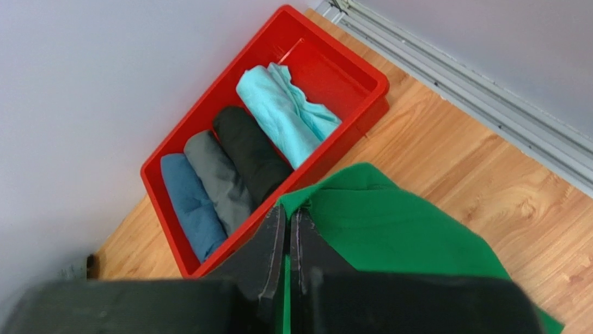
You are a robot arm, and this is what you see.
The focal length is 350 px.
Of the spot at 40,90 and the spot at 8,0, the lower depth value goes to the spot at 8,0.
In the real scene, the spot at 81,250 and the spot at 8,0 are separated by 21.5 inches, point to point.
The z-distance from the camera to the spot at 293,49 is 27.1 inches.
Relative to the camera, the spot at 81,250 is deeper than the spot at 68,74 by 9.5 inches.
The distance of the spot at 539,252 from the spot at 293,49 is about 20.4 inches.
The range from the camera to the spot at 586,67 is 14.3 inches.
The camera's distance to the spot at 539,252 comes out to 15.8 inches.
